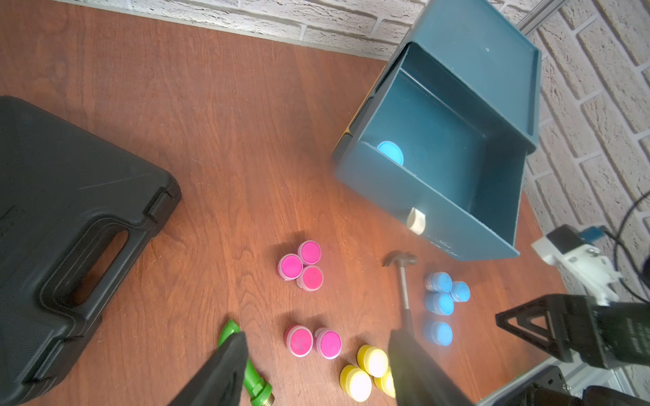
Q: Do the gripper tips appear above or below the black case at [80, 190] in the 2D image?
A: below
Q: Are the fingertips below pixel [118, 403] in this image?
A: nope
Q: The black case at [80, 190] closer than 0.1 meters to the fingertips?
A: nope
